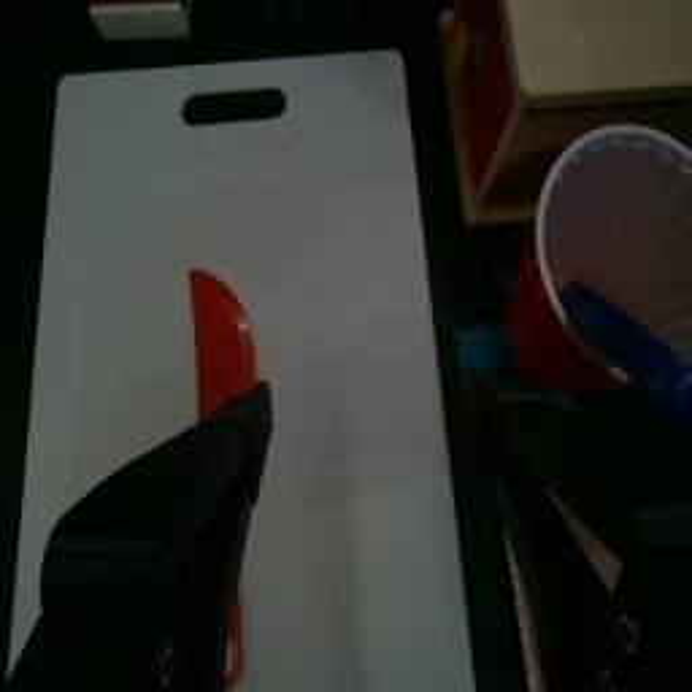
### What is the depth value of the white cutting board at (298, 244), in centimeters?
Close to 30.3 centimeters.

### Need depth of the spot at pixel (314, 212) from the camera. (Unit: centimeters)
About 30.9 centimeters from the camera.

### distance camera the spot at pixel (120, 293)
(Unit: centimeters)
That's 28.9 centimeters.

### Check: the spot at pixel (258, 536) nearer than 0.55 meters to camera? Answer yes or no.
Yes.

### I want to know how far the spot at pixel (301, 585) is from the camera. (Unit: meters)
Estimated at 0.251 meters.

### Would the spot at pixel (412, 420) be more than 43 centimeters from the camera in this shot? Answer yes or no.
No.

